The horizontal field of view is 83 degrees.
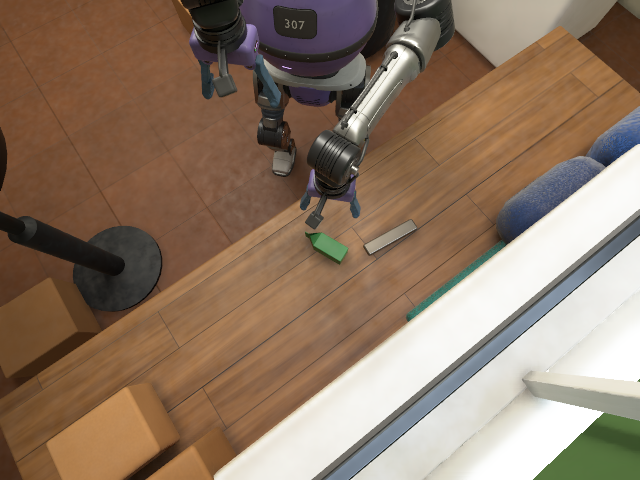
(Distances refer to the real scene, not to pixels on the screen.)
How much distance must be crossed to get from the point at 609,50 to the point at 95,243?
3.150m

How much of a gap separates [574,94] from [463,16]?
115.8 cm

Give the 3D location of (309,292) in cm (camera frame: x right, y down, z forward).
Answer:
(-3.2, 15.9, 110.0)

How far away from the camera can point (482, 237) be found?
1145mm

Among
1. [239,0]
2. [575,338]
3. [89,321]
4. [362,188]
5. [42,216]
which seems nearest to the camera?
[239,0]

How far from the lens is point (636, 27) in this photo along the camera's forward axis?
88.75 inches

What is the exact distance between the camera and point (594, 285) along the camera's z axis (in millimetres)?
888

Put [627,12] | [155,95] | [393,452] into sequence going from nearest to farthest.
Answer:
[393,452], [155,95], [627,12]

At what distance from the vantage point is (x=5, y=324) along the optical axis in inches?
61.91

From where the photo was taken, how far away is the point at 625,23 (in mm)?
2264

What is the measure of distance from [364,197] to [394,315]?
38.6 cm

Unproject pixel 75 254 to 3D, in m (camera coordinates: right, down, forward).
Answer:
(-0.984, 0.058, 1.462)

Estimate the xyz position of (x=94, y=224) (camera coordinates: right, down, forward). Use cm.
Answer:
(-118.7, -8.2, 191.4)

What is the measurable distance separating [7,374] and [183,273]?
794 mm

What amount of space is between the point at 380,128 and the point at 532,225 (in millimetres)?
1268

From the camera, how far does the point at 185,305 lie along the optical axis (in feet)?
3.583

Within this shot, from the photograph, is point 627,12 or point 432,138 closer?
point 432,138

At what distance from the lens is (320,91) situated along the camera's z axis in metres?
1.356

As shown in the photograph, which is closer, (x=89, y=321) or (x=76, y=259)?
(x=76, y=259)

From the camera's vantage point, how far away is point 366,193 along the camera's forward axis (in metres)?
1.191

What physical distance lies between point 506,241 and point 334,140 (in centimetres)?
74.9

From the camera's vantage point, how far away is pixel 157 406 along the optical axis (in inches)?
38.34

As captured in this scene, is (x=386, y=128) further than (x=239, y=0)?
Yes
